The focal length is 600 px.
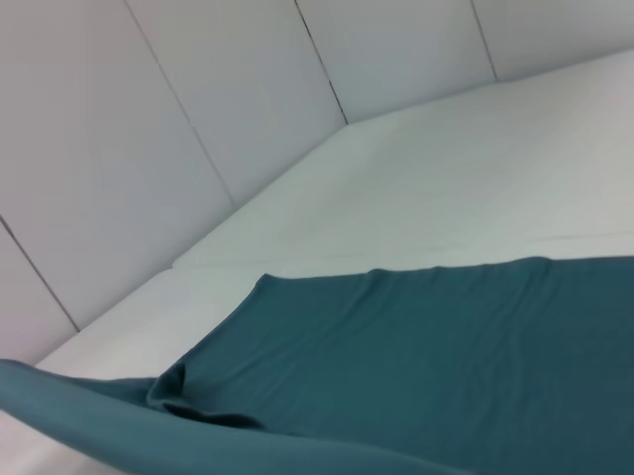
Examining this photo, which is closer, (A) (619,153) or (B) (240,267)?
(A) (619,153)

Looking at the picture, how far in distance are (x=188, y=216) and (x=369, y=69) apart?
1.671 feet

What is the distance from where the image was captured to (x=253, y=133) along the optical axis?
49.11 inches

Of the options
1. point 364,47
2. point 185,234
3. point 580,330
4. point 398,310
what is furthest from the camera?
point 364,47

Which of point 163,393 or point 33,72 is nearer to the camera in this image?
point 163,393

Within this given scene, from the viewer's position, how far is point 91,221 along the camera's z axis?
1010 mm

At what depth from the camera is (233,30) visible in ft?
3.98

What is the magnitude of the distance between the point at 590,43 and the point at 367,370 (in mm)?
786

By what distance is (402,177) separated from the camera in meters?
0.93

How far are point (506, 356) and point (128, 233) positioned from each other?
774mm

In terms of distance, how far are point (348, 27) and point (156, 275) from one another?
65.7 cm

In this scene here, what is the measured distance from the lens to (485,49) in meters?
1.13

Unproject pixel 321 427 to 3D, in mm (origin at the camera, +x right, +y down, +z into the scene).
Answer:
(-1, 150, 481)

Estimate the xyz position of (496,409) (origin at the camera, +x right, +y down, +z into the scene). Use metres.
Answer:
(0.118, 0.115, 0.410)

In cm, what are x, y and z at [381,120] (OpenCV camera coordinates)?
(12.9, -26.4, 131.7)

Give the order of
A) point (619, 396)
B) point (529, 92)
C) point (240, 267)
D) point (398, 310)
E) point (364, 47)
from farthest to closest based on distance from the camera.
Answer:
1. point (364, 47)
2. point (529, 92)
3. point (240, 267)
4. point (398, 310)
5. point (619, 396)

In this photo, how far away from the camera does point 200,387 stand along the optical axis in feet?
2.03

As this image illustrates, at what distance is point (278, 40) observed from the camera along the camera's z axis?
4.239 feet

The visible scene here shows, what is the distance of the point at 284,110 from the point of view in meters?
1.31

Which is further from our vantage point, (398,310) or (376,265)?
(376,265)

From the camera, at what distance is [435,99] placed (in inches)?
49.36

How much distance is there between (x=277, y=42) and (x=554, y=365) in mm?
1040

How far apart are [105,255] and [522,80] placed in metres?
0.80
